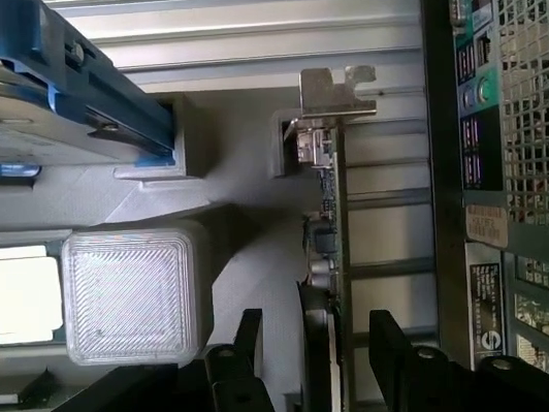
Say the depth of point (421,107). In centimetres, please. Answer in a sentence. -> The distance between the camera and point (421,107) comes out to 22.2 cm.
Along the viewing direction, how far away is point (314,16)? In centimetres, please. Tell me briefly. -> The distance between the lens and point (314,16) is 22.3 cm.
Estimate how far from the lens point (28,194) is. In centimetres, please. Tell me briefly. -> In camera coordinates, point (28,194) has a depth of 22.4 cm.
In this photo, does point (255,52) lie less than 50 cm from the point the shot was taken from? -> yes
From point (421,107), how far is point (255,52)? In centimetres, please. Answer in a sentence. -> A string stretched from point (421,107) to point (255,52) would measure 9.8 cm.
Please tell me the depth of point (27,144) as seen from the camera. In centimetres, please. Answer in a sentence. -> Relative to the camera, point (27,144) sits at a depth of 15.0 cm.
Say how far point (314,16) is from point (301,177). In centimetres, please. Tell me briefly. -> The straight-line distance between point (314,16) and point (301,177) is 9.1 cm.
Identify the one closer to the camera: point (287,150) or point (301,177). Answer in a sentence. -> In the depth comparison of point (287,150) and point (301,177), the closer one is point (287,150).
